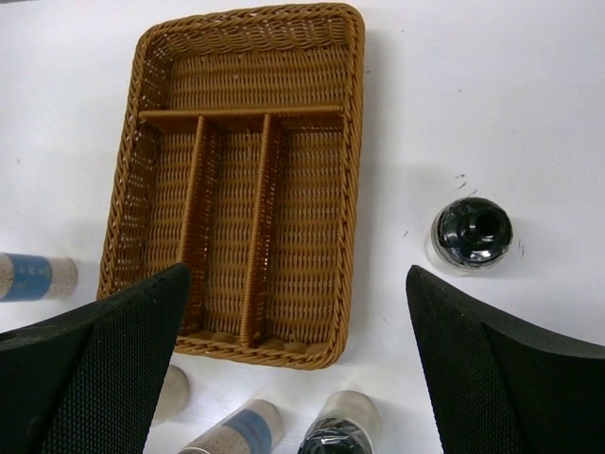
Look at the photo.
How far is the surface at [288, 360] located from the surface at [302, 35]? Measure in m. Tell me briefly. I get 0.377 m.
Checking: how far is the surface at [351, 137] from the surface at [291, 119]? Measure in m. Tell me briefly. I'd say 0.079 m.
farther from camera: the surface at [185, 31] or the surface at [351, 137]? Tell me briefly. The surface at [185, 31], I'd say.
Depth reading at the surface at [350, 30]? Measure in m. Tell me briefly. Estimated at 0.405 m.
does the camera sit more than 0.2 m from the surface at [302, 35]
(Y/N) Y
